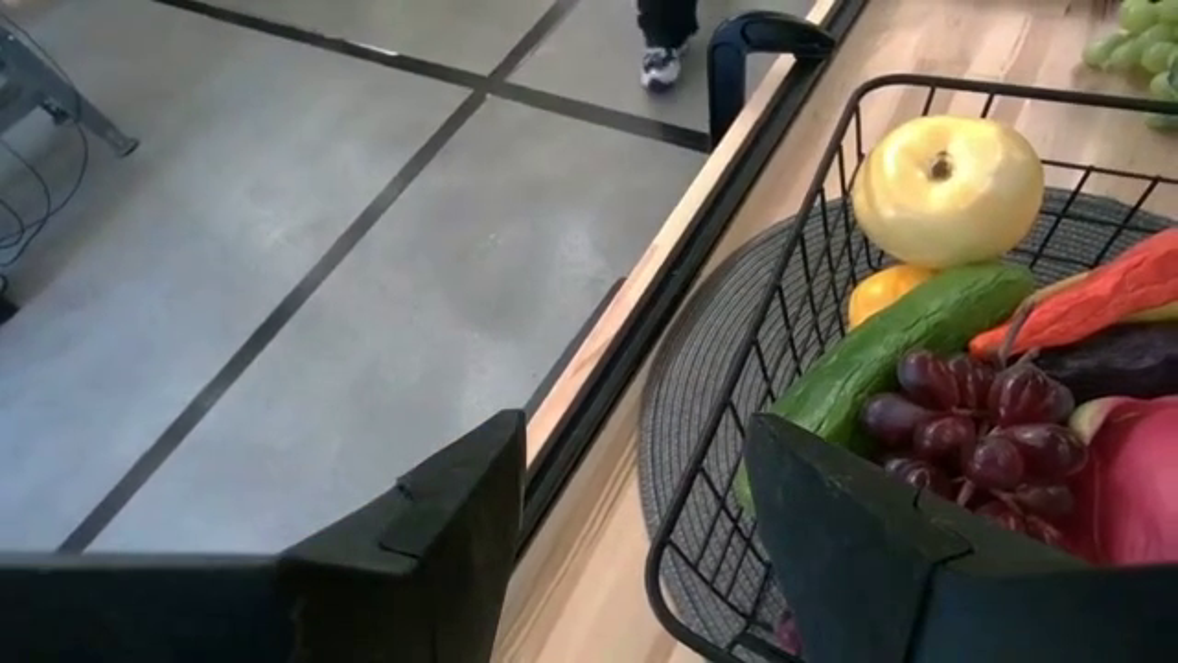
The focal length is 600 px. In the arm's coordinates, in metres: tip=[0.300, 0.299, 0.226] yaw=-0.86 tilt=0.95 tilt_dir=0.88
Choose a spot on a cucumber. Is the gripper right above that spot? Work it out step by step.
Cucumber: at (963, 302)
Spot straight below the gripper: (724, 620)
Gap right in the image ≈ 0.116 m
Gap up in the image ≈ 0.103 m
Image right, in the arm's axes = (cos(yaw), sin(yaw)) = (cos(-0.86), sin(-0.86)) = (0.652, -0.758)
Image up, in the arm's axes = (-sin(yaw), cos(yaw)) = (0.758, 0.652)
Move = gap right × image right + gap up × image up = 0.116 × (0.652, -0.758) + 0.103 × (0.758, 0.652) = (0.154, -0.021) m
Goal = tip + move = (0.300, 0.299) + (0.154, -0.021) = (0.454, 0.278) m
Length of the move = √(0.154² + (-0.021)²) = 0.155 m
Lined up (within 0.02 m)? 0.155 ≥ 0.02, so no
